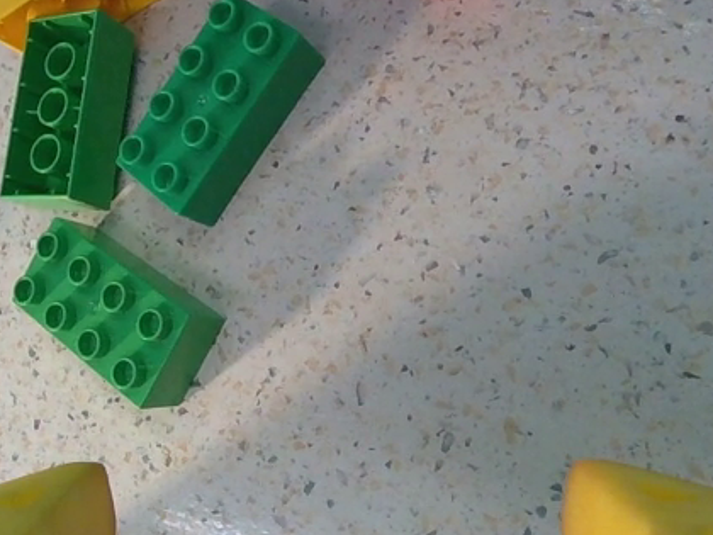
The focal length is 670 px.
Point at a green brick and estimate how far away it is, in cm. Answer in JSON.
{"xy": [240, 80], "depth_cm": 18.6}
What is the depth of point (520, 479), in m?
0.164
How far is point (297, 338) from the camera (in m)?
0.193
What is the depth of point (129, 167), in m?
0.202
